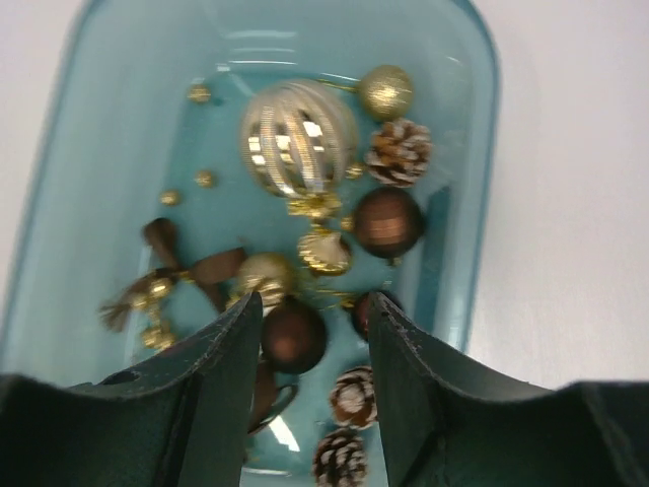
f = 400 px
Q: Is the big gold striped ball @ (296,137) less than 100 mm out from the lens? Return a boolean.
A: False
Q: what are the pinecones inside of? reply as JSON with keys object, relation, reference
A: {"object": "pinecones", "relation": "in", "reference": "plastic bin"}
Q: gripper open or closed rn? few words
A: open, fingers apart
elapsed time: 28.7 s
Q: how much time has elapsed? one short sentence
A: 28.7 s have elapsed.
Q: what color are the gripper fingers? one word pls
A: Black
